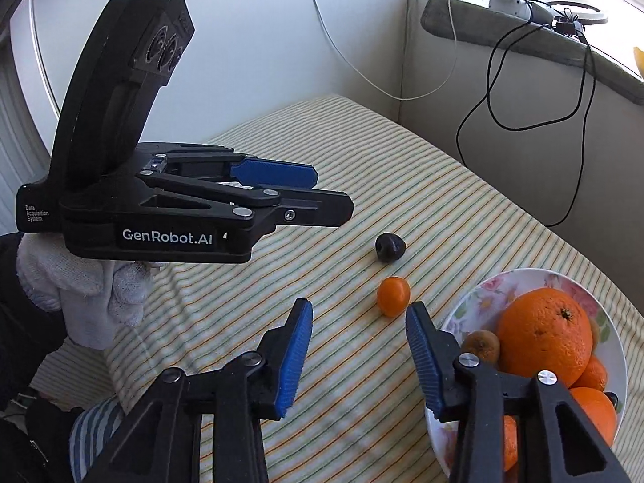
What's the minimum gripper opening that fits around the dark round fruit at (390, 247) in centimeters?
2.5 cm
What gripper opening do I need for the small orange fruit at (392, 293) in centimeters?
2.3 cm
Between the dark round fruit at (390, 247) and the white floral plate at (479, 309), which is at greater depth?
the dark round fruit
